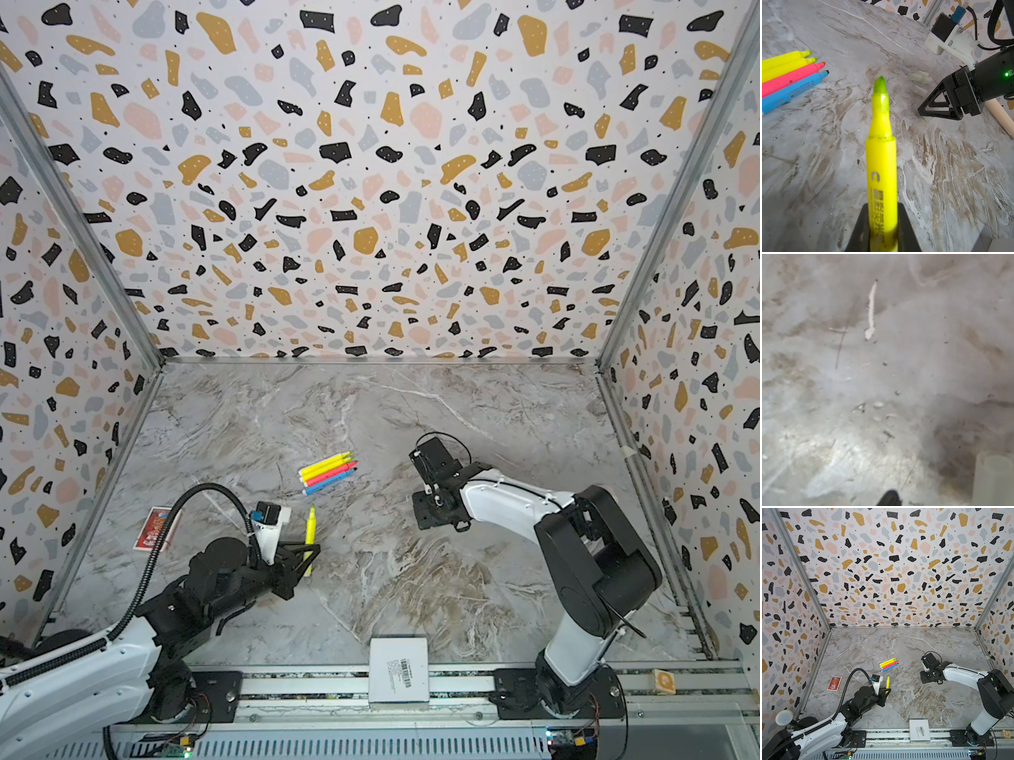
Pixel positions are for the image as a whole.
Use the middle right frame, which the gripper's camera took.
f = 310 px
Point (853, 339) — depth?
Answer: 11.7 centimetres
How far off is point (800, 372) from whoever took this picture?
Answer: 12.6 centimetres
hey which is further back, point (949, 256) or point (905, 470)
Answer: point (905, 470)
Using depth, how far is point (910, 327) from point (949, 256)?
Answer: 2.6 centimetres
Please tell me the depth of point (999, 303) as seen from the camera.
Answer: 9.8 centimetres
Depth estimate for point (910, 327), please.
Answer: 11.0 centimetres
